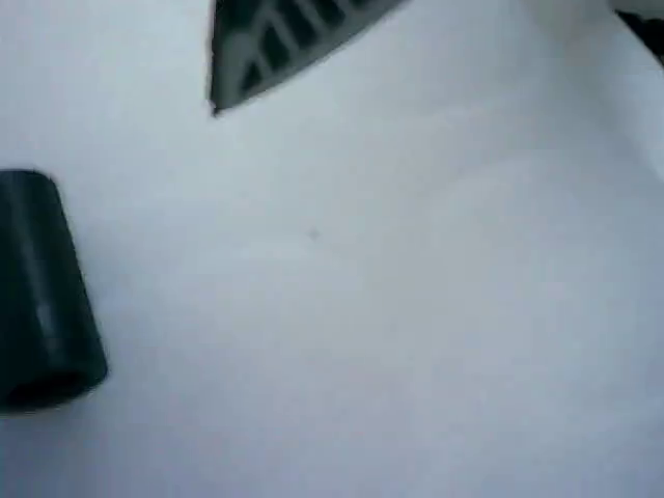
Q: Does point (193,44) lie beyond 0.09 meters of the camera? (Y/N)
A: Y
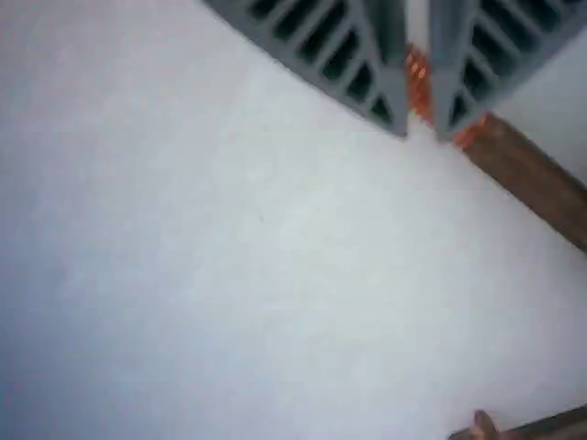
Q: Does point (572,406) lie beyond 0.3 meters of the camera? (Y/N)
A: N
